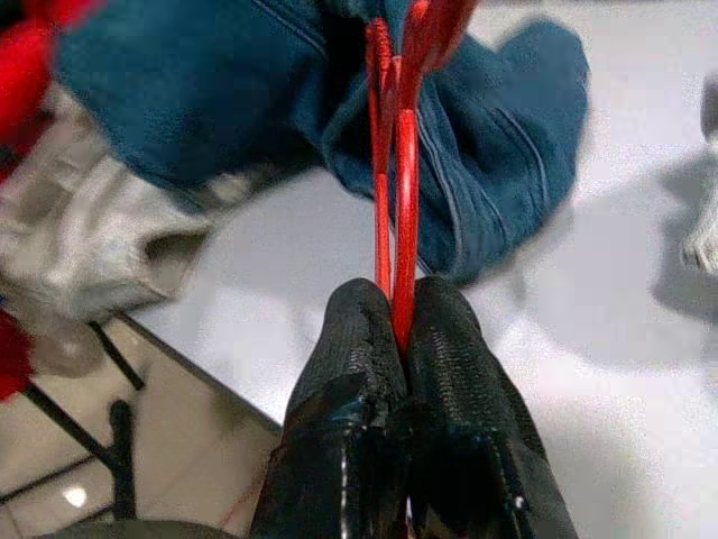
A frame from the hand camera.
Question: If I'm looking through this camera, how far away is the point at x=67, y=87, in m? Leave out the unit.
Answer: 0.268

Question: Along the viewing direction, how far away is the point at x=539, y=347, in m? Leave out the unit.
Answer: 0.192

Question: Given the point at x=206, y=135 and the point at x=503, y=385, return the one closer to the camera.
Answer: point at x=503, y=385

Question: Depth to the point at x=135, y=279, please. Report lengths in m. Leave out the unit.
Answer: 0.264

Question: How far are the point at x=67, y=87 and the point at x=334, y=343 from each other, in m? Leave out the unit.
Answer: 0.288

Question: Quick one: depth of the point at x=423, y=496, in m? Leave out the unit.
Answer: 0.061

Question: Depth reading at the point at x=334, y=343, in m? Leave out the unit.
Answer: 0.070

